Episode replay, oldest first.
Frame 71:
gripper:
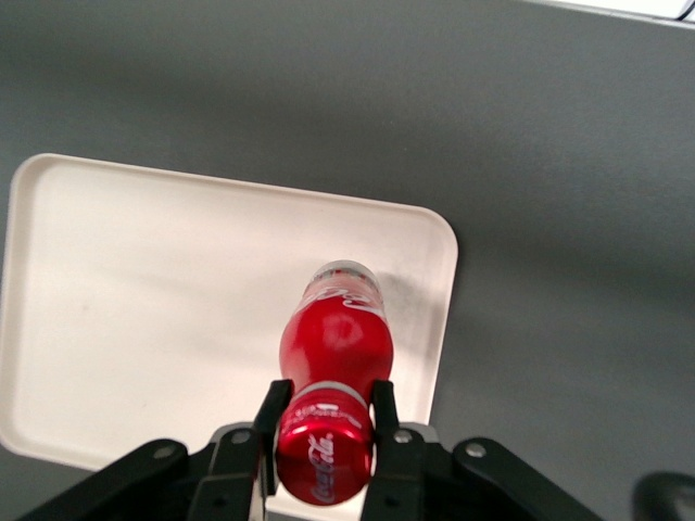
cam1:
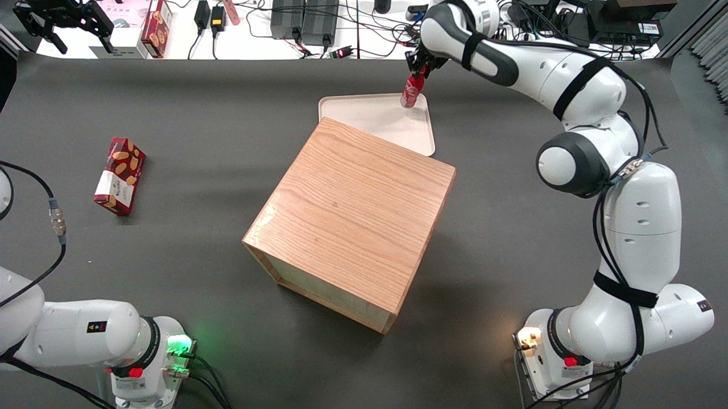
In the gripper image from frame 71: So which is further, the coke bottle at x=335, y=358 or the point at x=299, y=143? the point at x=299, y=143
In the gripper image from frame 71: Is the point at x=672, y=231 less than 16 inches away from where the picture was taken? yes
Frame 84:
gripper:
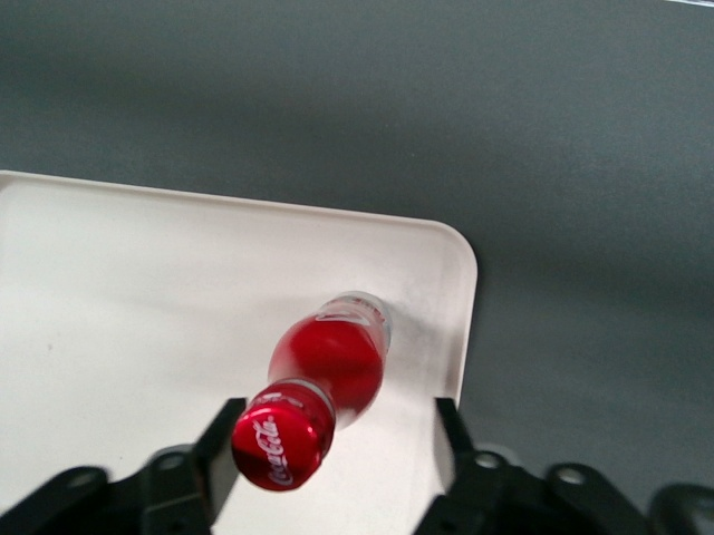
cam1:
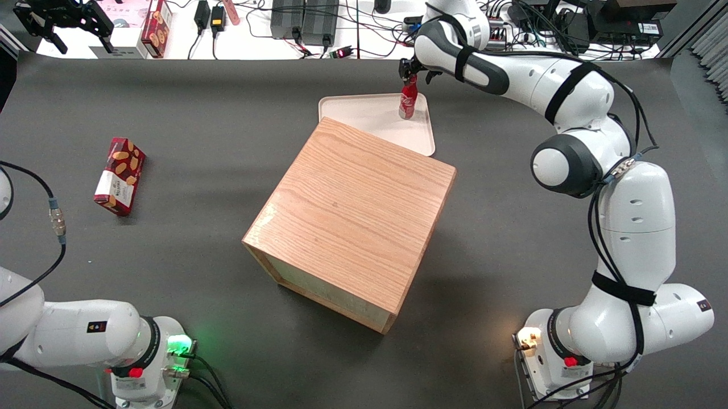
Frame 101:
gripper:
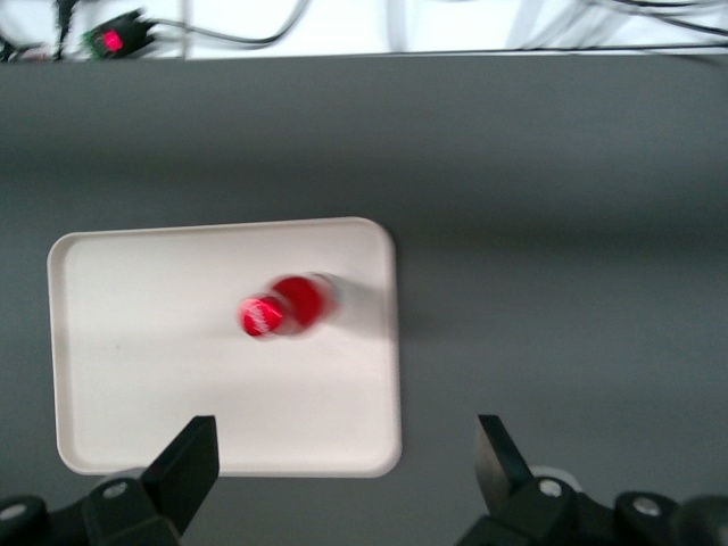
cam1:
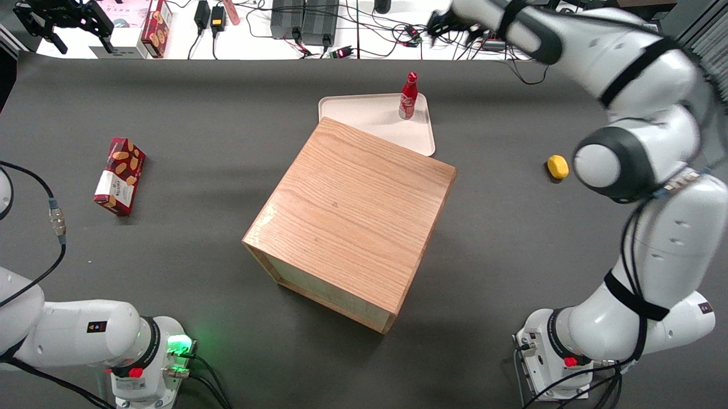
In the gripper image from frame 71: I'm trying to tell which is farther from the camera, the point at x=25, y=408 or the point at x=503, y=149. the point at x=25, y=408
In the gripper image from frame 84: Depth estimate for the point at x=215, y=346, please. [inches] 11.8 inches
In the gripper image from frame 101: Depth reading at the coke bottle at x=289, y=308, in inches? 14.1 inches
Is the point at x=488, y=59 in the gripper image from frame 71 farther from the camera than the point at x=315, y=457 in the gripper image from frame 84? yes
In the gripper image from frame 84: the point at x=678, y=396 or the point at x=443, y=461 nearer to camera the point at x=443, y=461
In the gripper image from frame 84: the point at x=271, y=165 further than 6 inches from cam yes
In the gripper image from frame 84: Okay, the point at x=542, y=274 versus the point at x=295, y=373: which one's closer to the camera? the point at x=295, y=373
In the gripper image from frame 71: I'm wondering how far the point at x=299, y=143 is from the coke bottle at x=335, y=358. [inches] 8.6 inches
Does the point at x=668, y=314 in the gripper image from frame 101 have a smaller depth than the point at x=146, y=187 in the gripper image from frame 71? no
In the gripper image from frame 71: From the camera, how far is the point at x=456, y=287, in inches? 12.5 inches
